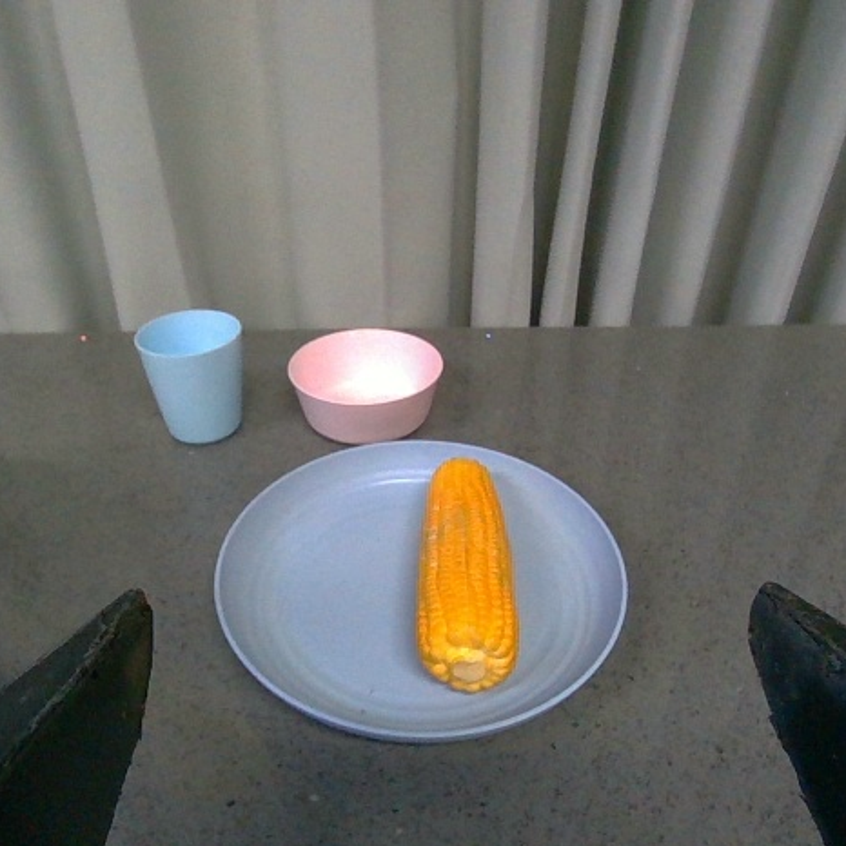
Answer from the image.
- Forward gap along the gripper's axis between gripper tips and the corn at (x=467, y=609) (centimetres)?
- Around 18.2 cm.
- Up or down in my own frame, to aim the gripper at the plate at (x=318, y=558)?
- Down.
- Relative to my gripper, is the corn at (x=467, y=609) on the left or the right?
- Right.
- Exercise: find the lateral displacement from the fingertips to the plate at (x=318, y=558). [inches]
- 2.0 in left.
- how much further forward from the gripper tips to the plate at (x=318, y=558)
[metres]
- Around 0.265 m.
